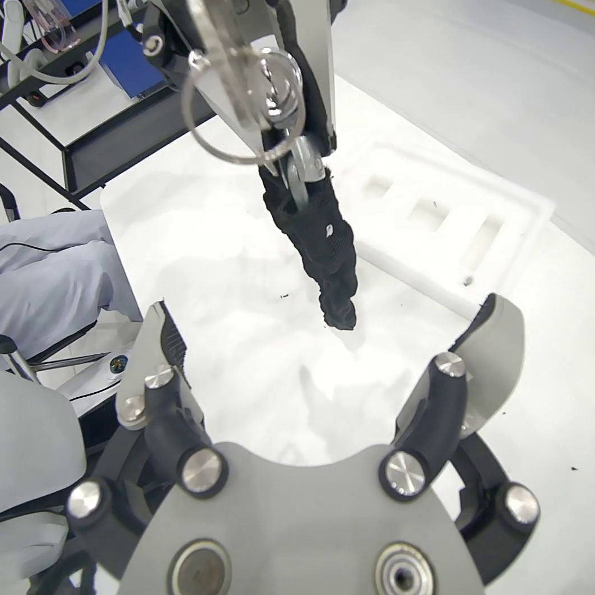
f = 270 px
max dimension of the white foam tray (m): 0.30
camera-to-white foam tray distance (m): 0.38
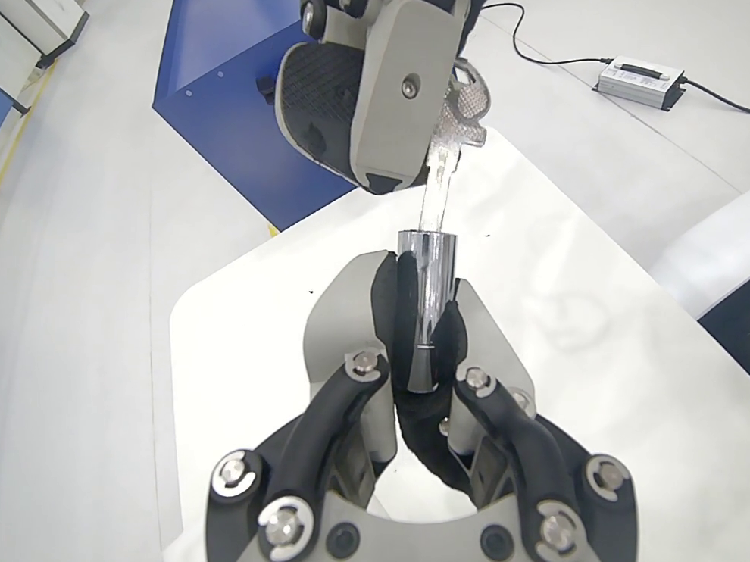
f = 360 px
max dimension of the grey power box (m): 0.28
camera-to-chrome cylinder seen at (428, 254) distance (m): 0.11
